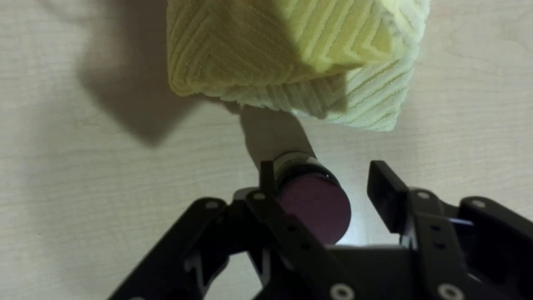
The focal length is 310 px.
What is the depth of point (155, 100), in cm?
24.3
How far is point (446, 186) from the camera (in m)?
0.261
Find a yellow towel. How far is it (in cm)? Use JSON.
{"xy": [311, 57], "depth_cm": 19.1}
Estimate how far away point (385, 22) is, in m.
0.181
